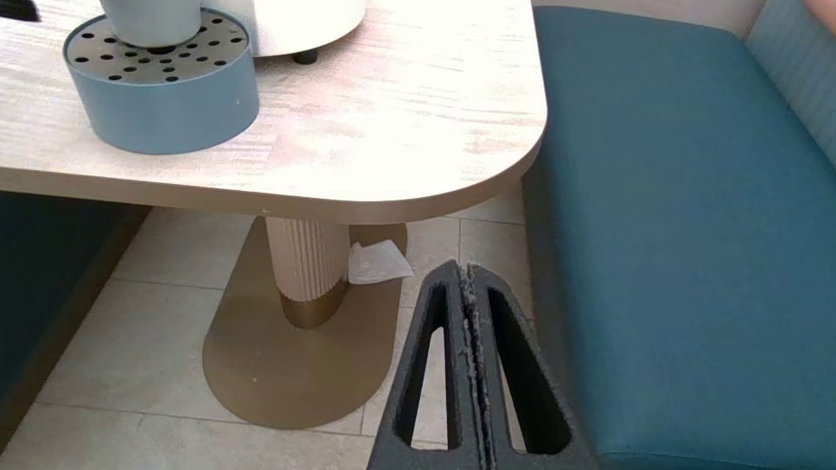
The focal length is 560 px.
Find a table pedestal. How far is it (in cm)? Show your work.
Location: (291, 375)
Opposite edges: (217, 311), (395, 333)
Size in the image = sqrt((395 - 217)**2 + (333 - 311)**2) = 179 px
True size ~ 37.9 cm
Depth = focal length * true size / size in the image = 560 * 37.9 / 179 = 118.6 cm
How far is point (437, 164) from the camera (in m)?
0.39
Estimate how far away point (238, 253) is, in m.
1.29
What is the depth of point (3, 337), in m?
0.90
